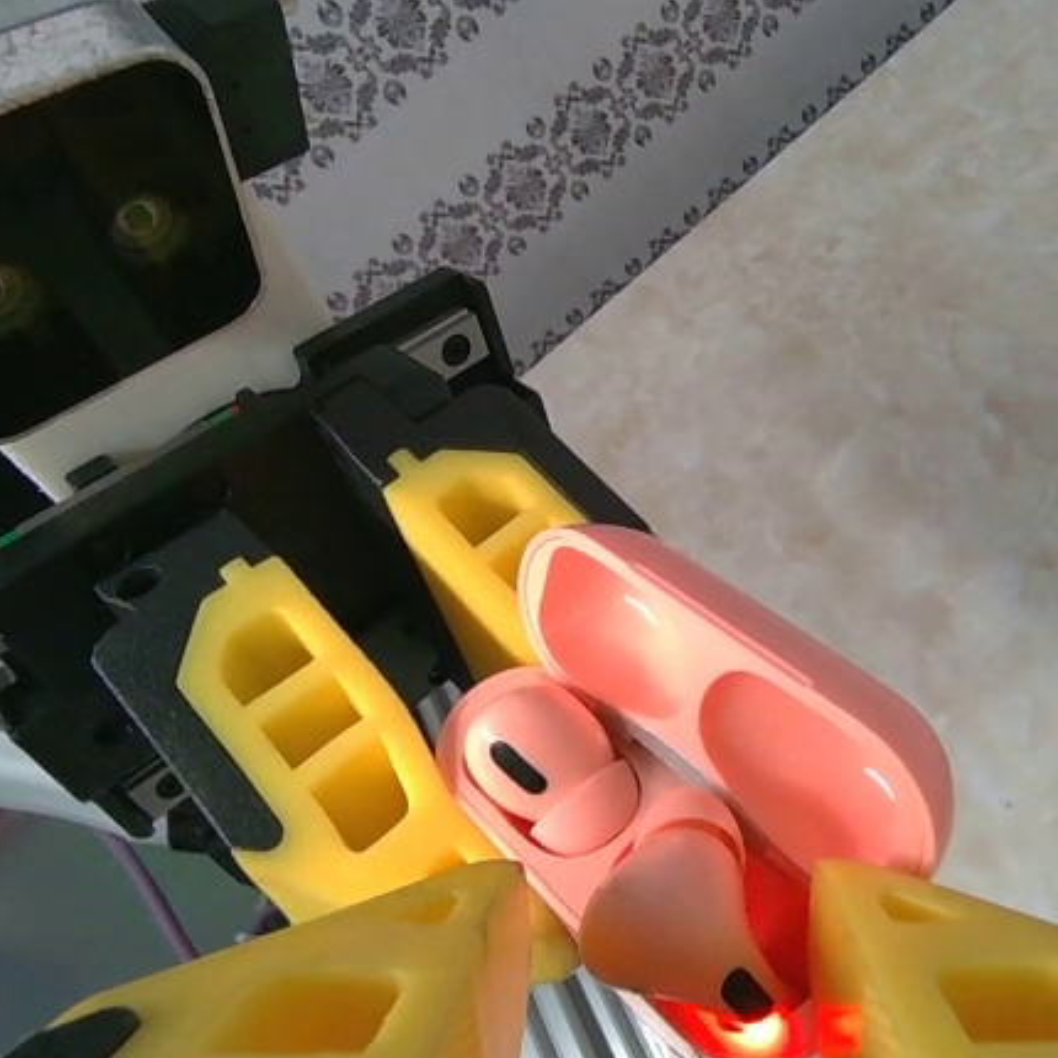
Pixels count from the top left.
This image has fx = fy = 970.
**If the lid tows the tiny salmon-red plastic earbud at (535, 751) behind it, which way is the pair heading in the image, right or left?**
right

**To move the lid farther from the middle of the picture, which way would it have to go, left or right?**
right

